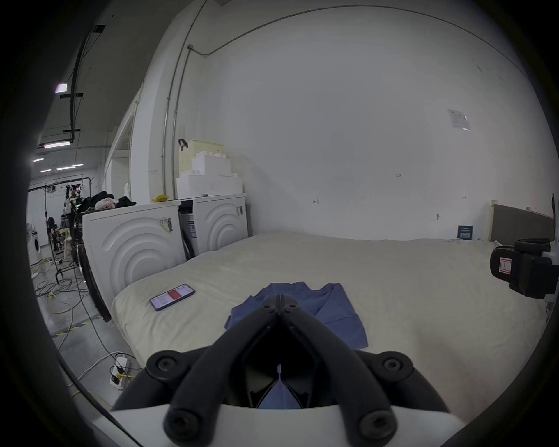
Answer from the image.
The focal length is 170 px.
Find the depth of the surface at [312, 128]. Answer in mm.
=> 1156 mm.
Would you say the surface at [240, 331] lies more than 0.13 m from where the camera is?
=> No.
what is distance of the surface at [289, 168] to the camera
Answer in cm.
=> 131.3 cm.
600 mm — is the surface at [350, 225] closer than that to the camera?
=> No.
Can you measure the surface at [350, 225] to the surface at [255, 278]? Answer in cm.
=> 86.3 cm.
